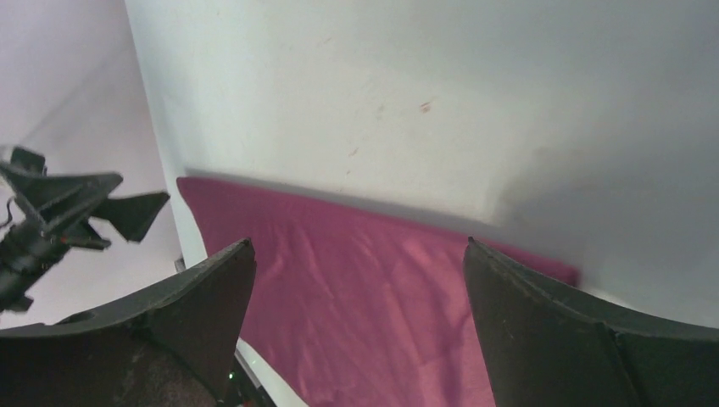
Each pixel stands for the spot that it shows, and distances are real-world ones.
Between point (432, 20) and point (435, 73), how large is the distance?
0.020 metres

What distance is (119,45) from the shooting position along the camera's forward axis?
1.841ft

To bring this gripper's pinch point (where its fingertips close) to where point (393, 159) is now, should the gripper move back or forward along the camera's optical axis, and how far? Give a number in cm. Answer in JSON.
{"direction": "forward", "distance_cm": 3.3}

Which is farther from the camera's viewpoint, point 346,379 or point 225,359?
point 346,379

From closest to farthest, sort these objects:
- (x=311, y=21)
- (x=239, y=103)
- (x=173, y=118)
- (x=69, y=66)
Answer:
(x=311, y=21)
(x=239, y=103)
(x=173, y=118)
(x=69, y=66)

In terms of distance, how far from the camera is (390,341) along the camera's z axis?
0.233m

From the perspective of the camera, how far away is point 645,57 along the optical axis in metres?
0.097

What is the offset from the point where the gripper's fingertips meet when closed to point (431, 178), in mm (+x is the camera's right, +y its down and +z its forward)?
(33, -28, 18)

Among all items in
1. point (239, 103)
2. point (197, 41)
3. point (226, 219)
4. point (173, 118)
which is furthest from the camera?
point (173, 118)

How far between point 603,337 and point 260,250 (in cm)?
32.9

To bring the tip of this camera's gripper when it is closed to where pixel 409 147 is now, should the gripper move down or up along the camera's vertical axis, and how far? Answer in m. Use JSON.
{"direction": "up", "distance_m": 0.043}

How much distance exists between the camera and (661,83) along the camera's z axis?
0.316 feet

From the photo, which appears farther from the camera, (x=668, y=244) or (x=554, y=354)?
(x=668, y=244)

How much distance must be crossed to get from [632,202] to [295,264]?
0.812 feet

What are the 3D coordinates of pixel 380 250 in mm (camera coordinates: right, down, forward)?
(10, 27, 210)

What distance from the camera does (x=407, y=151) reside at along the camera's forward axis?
17.4cm

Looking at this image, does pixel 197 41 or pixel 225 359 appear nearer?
pixel 225 359

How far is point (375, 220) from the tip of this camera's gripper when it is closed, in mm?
57

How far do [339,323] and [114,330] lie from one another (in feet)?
0.747

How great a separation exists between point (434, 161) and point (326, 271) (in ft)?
0.465

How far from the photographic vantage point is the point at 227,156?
1.166 ft

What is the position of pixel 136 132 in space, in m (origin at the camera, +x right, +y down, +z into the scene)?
(-0.393, -0.123, 0.628)

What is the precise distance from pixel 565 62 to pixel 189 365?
137mm

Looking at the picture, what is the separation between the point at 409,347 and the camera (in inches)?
8.65

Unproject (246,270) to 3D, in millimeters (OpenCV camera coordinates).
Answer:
(-43, 25, 135)

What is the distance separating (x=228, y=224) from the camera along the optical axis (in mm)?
412

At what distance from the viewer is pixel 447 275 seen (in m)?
0.176
